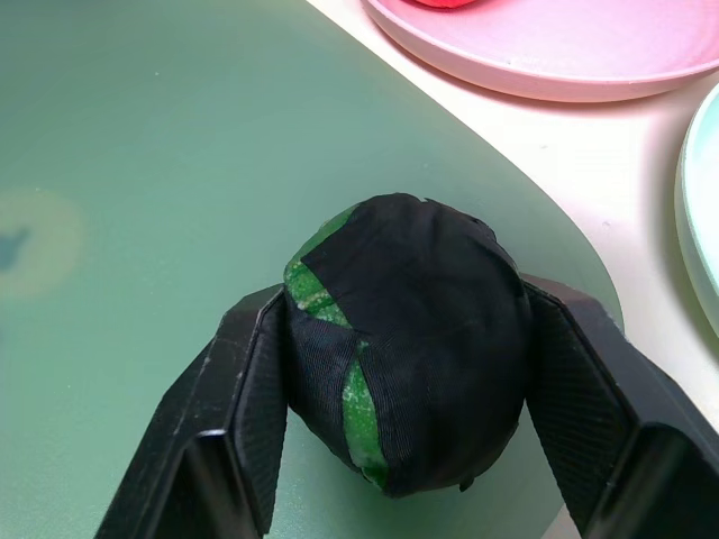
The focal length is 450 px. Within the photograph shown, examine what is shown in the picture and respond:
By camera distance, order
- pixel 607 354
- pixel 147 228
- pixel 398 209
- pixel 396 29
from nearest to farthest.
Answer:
pixel 607 354, pixel 398 209, pixel 147 228, pixel 396 29

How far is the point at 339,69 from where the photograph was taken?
0.198 m

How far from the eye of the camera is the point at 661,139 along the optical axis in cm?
17.8

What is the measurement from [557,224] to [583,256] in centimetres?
1.5

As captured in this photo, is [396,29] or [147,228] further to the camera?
[396,29]

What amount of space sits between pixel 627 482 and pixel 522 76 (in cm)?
15.4

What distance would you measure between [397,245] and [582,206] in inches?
4.47

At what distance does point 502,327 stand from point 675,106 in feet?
0.573

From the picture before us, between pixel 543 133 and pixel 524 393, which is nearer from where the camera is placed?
pixel 524 393

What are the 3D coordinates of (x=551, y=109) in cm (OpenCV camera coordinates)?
(8.4, -6.8, 18.7)

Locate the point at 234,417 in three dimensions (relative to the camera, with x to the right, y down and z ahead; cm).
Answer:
(-1.6, 2.0, 6.1)

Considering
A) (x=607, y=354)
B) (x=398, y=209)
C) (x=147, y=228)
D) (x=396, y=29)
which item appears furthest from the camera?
(x=396, y=29)

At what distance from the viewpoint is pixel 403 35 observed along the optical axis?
0.615ft

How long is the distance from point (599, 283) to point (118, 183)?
6.90 inches

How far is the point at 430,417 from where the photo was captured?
0.070 meters

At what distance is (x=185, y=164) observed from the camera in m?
0.169

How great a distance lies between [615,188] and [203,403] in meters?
0.168

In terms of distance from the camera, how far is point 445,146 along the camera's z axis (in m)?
0.177

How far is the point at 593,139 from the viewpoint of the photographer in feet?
0.590

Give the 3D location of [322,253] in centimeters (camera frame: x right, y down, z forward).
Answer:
(-0.6, -0.3, 8.5)

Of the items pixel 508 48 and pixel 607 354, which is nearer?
pixel 607 354

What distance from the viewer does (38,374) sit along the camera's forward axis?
0.132 metres

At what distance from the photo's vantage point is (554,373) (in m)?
0.076
